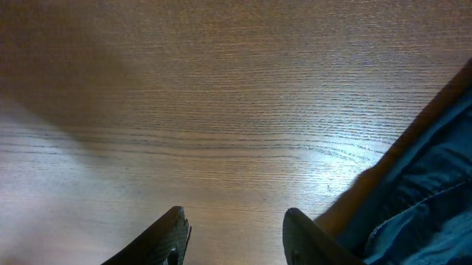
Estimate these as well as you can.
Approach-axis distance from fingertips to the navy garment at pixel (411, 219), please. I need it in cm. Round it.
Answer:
8 centimetres
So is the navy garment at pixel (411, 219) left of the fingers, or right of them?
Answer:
right
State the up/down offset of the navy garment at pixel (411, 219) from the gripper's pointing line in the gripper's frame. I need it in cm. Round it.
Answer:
8 centimetres down
